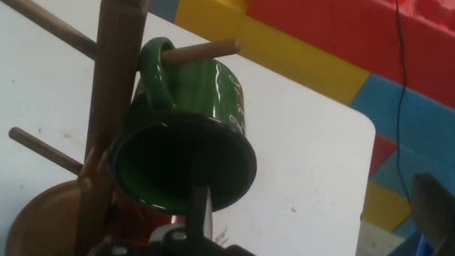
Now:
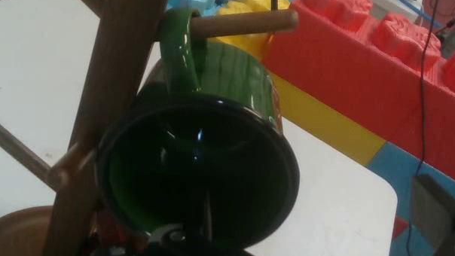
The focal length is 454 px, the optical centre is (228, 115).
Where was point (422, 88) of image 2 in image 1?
[399, 20]
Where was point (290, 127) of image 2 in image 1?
[275, 79]
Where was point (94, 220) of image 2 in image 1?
[114, 192]
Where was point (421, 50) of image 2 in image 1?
out of view
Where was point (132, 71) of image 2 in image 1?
[124, 95]
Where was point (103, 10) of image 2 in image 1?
[96, 57]
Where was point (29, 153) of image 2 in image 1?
[56, 154]
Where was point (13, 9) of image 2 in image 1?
hidden
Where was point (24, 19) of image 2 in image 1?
hidden
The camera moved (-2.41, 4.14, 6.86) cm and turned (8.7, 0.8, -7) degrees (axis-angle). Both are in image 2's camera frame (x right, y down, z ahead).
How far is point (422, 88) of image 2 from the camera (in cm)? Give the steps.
Match in image 1: (399, 20)
Lens distortion: small
With the camera's turn undone = (399, 20) rotated by (-8.7, -0.8, 7) degrees = (395, 111)
Parallax in x = 395 - 422 = -27 px
Pixels from centre = 395 - 228 = 167 px
Depth = (focal length * move right - pixels from centre * move ahead) / parallax = (454 * (-2.41) - 167 * 6.86) / (-27) = (-1094.14 - 1145.62) / (-27) = -2239.76 / (-27) = 83.0 cm
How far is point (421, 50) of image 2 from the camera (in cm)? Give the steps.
Match in image 1: out of view, so can't triangulate
Estimated depth ≈ 81.4 cm
